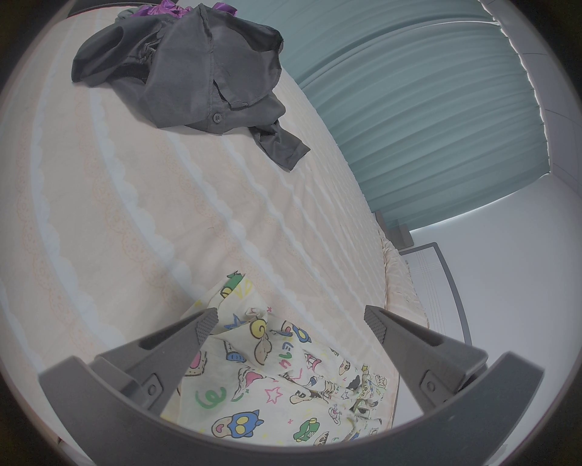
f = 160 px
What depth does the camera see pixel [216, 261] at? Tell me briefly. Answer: About 5.8 in.
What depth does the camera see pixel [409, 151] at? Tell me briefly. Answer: Roughly 41.0 in from the viewpoint.
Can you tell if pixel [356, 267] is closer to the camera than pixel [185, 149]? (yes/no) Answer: no
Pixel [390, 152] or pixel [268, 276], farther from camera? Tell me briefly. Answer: It's pixel [390, 152].
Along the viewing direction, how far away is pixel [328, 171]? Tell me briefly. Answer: About 21.5 in.
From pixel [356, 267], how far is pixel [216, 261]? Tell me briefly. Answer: Straight line: 16.6 in.
